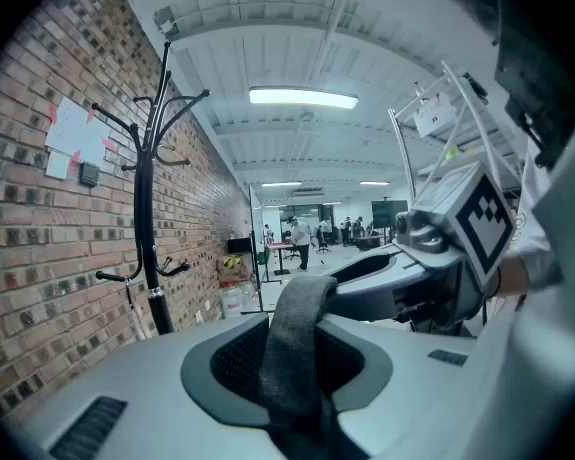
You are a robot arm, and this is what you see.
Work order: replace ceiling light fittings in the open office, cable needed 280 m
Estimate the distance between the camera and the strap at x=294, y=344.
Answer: 8 cm
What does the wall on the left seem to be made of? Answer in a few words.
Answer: Bricks with mortar
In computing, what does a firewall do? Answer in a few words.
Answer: Filters network traffic
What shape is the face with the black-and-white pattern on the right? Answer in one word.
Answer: Square
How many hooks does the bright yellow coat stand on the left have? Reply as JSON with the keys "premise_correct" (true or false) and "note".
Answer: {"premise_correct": false, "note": "The coat stand on the left is black, not bright yellow."}
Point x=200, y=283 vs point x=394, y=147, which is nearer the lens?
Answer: Point x=200, y=283
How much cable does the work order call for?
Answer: The work order calls for 280 m of cable.
